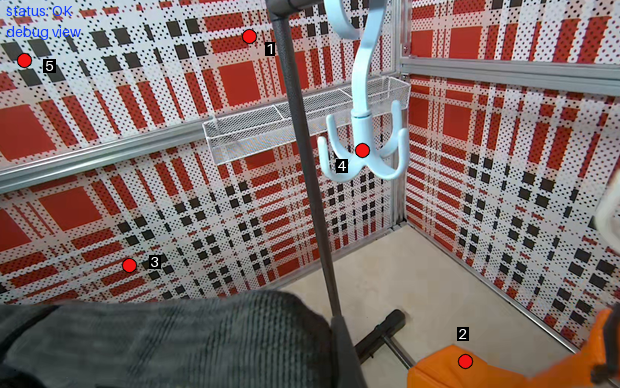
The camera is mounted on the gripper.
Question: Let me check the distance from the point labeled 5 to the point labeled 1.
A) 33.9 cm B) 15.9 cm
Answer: A

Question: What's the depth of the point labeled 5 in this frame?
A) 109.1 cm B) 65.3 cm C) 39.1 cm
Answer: C

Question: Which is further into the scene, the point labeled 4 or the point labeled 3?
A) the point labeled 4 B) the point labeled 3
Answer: B

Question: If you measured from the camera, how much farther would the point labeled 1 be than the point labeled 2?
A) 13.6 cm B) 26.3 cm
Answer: B

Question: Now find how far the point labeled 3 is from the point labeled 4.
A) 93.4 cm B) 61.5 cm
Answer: B

